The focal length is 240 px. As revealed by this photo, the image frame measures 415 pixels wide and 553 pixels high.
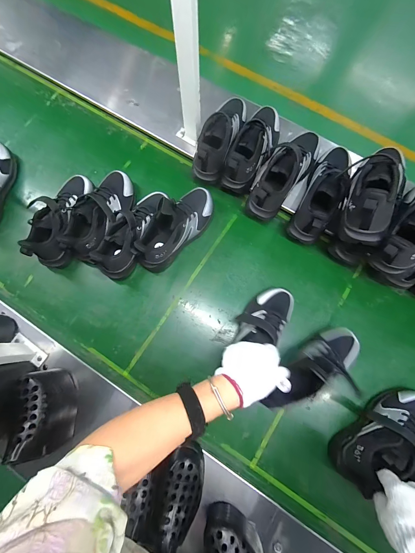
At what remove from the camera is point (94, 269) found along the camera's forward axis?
1.977 ft

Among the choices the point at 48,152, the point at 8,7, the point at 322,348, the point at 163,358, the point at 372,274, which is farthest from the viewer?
the point at 8,7

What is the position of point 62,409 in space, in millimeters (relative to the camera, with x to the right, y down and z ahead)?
(-276, 254, 451)

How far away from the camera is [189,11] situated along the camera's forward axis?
38.9 cm

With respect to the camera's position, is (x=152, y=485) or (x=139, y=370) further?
(x=139, y=370)

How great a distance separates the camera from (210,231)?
24.41 inches

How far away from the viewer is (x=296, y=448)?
513 millimetres

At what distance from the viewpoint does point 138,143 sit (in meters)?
0.682

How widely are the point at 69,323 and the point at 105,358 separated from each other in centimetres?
12.1

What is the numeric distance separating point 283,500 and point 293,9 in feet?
9.336

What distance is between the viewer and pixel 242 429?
519 millimetres

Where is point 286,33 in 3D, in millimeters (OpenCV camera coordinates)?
(559, -1714, 1722)

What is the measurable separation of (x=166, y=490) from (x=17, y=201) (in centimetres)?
75.9

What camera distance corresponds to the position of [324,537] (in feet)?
1.514

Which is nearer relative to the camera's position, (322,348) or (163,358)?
(322,348)

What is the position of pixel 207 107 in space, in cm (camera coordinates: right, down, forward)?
(0.1, -48.3, 69.4)

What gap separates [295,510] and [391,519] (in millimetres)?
231

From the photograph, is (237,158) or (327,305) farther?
(327,305)

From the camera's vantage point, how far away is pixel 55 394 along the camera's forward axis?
0.435m

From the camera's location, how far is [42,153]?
0.677 meters

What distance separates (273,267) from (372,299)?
248mm

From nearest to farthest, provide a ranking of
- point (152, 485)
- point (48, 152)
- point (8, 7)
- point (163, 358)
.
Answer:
1. point (152, 485)
2. point (163, 358)
3. point (48, 152)
4. point (8, 7)

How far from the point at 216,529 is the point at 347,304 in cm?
51.3
